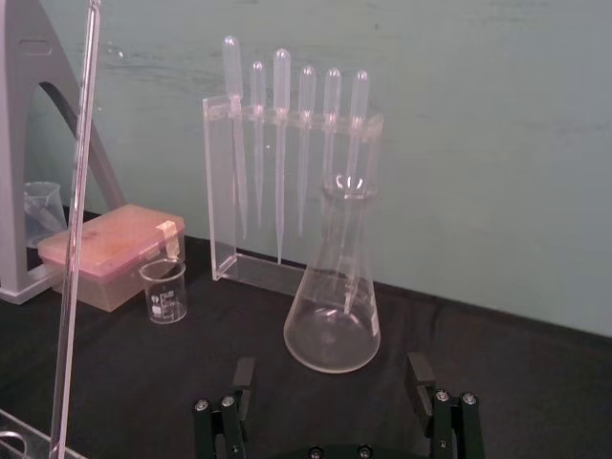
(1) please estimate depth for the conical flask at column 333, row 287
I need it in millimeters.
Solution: 306 mm
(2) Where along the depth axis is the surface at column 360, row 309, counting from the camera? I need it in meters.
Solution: 0.310 m
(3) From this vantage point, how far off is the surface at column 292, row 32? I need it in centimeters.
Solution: 59.9 cm
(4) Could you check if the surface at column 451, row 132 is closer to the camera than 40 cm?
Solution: No
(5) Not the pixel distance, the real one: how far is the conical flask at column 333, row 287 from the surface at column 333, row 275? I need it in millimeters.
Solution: 11 mm
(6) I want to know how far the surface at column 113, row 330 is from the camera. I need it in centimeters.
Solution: 34.0 cm
